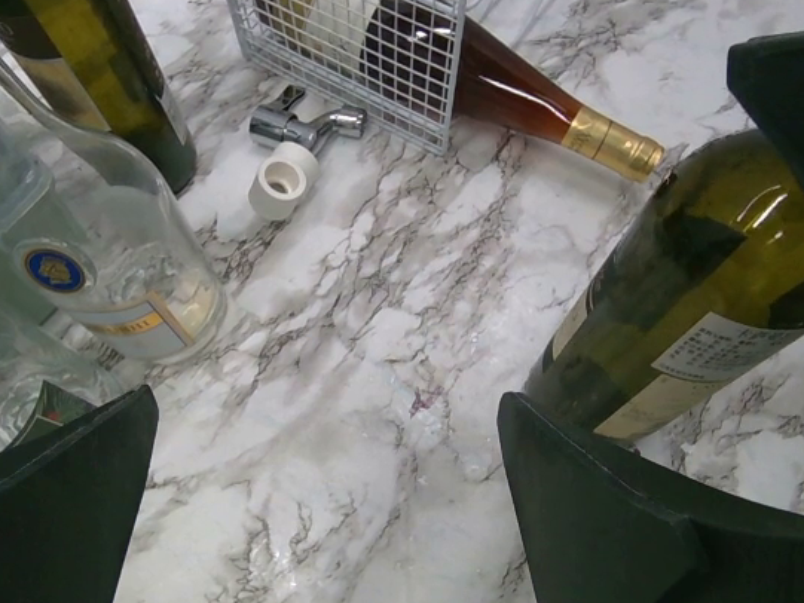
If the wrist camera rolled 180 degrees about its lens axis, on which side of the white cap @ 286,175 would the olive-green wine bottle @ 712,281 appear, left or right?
left
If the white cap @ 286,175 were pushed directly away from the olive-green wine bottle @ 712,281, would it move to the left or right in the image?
left
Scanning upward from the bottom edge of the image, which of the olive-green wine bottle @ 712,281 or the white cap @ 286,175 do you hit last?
the white cap
